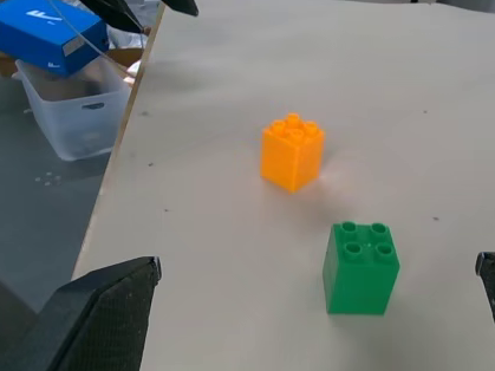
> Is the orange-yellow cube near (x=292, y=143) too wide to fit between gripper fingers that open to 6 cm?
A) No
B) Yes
A) No
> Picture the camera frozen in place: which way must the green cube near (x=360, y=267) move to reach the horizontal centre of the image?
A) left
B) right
A) left
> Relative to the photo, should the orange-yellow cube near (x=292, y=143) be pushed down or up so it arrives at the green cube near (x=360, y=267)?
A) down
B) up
A) down
